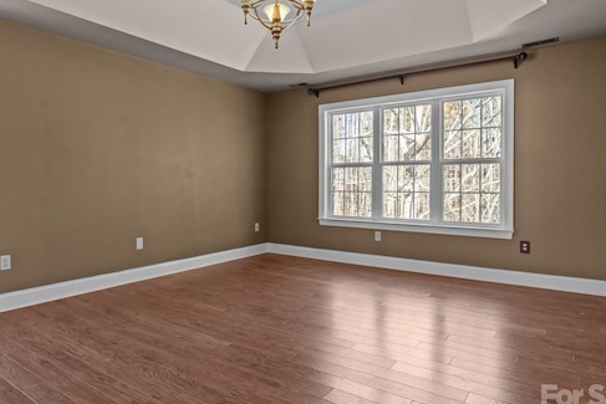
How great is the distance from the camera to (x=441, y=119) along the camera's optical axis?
506cm

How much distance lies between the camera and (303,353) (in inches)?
108

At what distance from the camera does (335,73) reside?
529 centimetres

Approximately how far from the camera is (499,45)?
4317mm

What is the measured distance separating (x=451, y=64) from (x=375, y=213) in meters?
1.97

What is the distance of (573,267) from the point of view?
4.39m

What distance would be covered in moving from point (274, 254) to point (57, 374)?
161 inches

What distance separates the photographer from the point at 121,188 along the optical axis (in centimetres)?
442

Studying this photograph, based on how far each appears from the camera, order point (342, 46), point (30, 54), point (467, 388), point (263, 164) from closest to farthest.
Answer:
point (467, 388) < point (30, 54) < point (342, 46) < point (263, 164)

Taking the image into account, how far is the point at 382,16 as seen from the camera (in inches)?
169

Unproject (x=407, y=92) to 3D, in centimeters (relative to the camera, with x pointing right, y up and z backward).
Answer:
(124, 132, -520)

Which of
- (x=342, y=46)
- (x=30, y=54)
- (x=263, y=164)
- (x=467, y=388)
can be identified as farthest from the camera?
(x=263, y=164)

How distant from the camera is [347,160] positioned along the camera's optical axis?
5812 millimetres

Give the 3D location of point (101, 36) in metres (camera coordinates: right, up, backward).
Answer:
(-1.89, 1.55, -3.84)

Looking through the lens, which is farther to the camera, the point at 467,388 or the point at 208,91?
the point at 208,91

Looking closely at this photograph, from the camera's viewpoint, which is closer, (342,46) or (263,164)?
(342,46)

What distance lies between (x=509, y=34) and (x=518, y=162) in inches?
51.6

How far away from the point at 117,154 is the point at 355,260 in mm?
3200

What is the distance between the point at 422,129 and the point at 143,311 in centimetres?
370

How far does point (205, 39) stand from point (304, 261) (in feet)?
10.0

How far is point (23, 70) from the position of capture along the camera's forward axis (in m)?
3.52

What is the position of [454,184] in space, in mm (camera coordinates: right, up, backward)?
(1724, 204, -5032)

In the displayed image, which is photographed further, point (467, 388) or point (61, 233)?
point (61, 233)
